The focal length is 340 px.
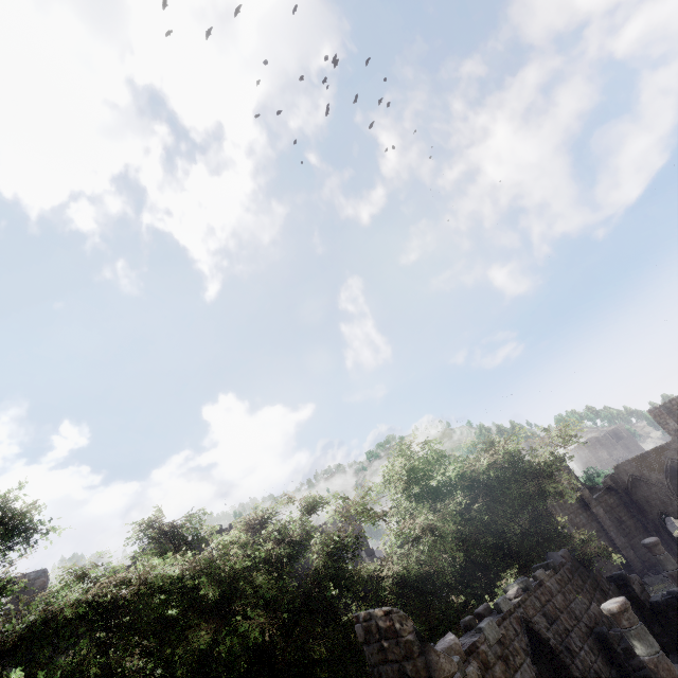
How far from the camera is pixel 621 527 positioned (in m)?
35.6

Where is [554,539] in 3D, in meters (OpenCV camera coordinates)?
(8.77, 8.17, 13.80)

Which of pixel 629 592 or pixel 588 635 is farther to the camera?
pixel 629 592

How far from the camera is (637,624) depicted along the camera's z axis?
7812 millimetres

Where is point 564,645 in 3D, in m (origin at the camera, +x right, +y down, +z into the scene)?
(6.44, 8.78, 9.70)

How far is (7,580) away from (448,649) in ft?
36.0

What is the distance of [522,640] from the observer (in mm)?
8875

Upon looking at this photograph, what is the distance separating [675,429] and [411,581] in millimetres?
39743

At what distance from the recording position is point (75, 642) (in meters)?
6.85

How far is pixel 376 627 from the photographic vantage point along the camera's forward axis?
696 cm

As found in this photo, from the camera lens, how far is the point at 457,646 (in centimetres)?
746

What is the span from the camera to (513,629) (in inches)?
351

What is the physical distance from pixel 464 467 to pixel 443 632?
560 cm

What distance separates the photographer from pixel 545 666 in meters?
9.14

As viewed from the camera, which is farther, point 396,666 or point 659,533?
point 659,533

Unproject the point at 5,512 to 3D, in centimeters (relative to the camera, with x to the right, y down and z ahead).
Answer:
(-713, 371, 725)

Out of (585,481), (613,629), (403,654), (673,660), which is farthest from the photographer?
(585,481)

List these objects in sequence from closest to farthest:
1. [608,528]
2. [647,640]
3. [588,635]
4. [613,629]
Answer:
[647,640] < [588,635] < [613,629] < [608,528]

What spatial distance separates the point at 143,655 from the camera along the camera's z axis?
800cm

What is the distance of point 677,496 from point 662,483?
147cm

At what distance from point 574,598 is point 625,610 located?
15.6 feet

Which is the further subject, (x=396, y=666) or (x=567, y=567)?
(x=567, y=567)

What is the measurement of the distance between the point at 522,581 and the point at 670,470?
130ft
